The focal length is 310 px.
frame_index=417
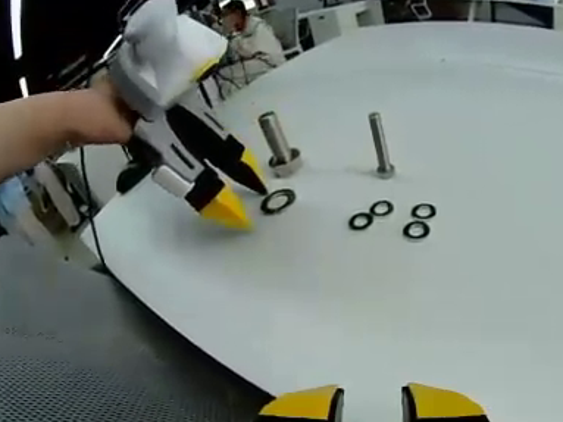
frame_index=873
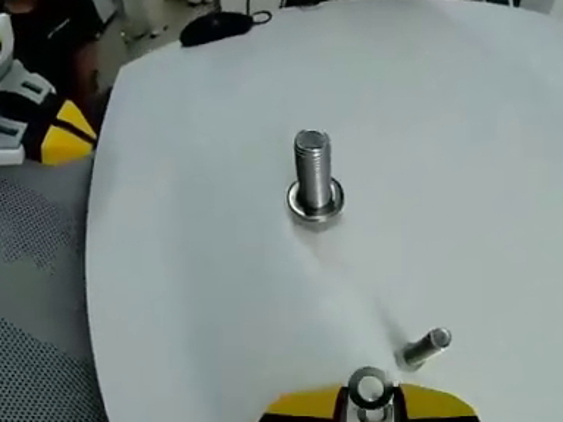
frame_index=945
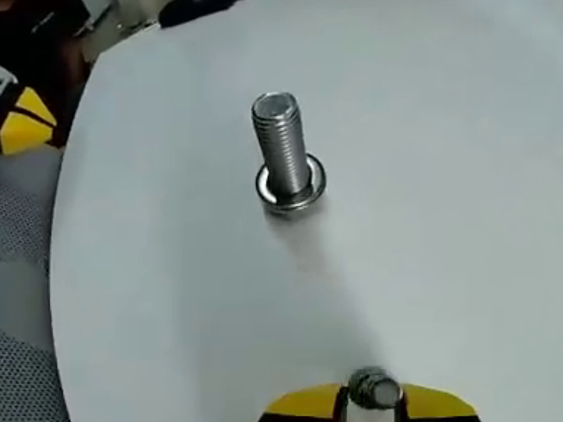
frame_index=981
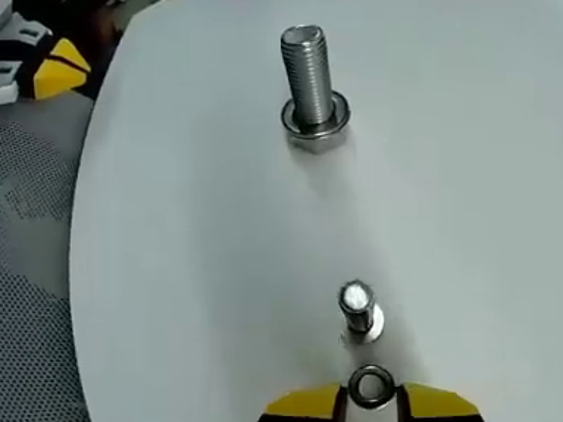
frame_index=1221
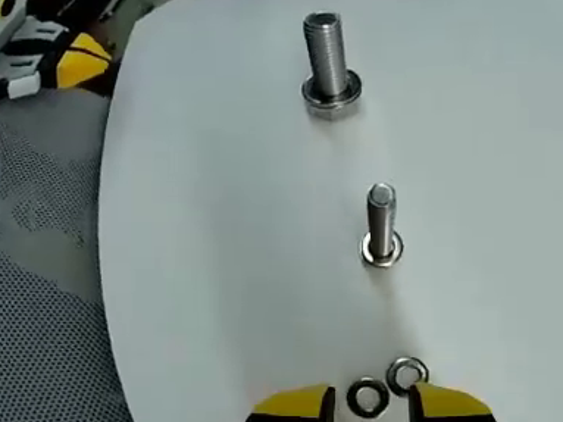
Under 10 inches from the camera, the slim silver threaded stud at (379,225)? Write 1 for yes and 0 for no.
1
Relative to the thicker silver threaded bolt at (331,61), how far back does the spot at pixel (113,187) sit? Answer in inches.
about 2.8 inches
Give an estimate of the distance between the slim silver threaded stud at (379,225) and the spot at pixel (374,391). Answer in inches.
about 3.0 inches
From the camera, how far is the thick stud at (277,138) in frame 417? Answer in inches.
about 12.3 inches
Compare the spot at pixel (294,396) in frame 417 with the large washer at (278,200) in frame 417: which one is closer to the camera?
the spot at pixel (294,396) in frame 417
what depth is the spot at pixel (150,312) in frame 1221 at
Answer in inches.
about 6.6 inches
